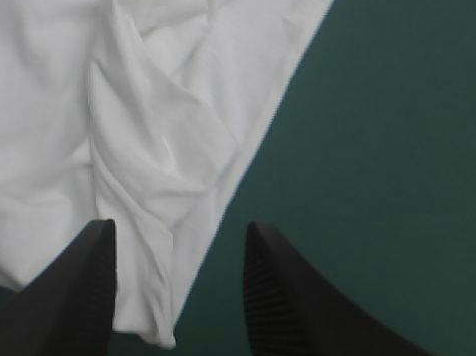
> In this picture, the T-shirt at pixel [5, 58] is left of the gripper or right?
Looks like left.
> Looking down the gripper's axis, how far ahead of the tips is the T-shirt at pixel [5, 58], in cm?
Approx. 18.8 centimetres.
